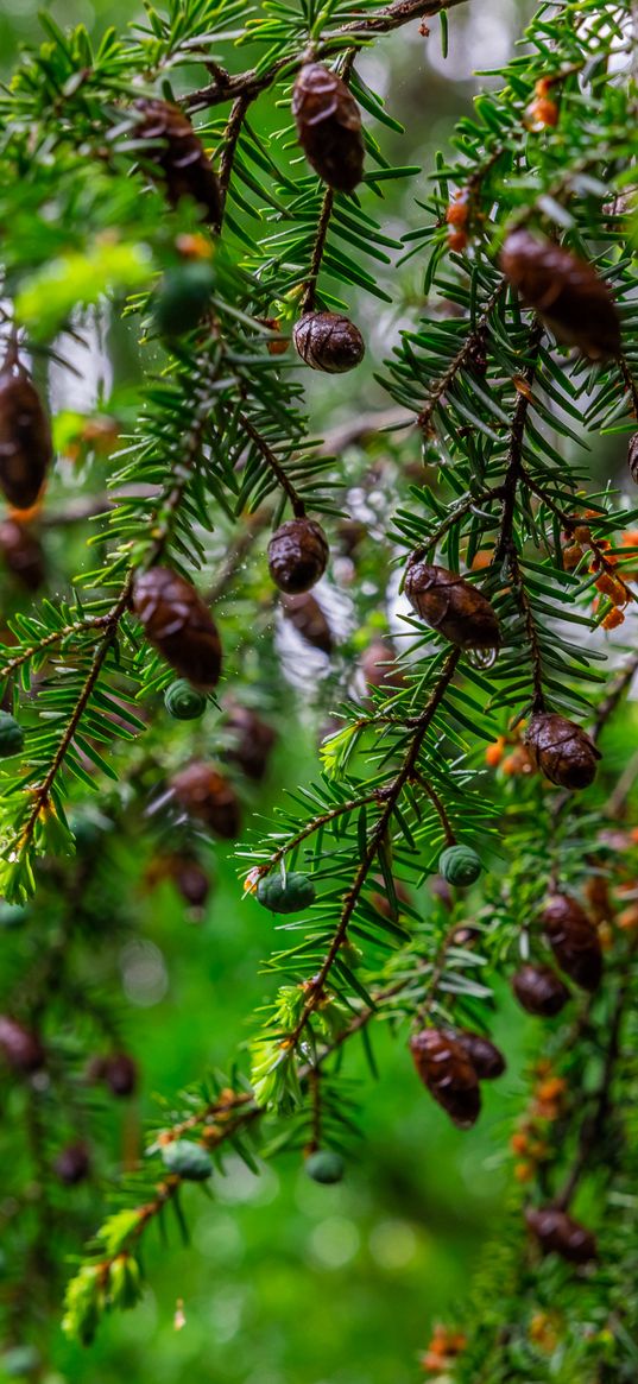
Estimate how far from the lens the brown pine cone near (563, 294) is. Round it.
roughly 19 centimetres
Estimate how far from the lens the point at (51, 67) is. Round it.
roughly 20 centimetres
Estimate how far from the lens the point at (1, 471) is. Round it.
roughly 21 centimetres
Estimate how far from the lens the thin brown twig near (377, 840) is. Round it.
roughly 25 centimetres
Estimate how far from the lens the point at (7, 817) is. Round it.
roughly 26 centimetres
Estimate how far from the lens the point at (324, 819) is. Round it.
roughly 25 centimetres
